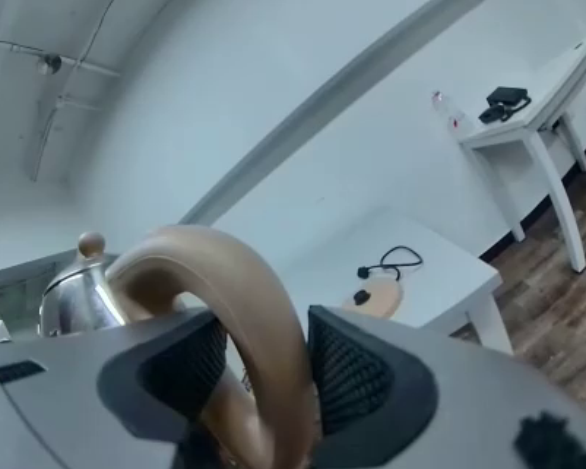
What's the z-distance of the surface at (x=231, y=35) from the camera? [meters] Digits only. 1.038
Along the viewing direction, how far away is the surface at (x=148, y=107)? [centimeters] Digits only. 132.5
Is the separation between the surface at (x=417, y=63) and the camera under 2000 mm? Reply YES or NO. YES
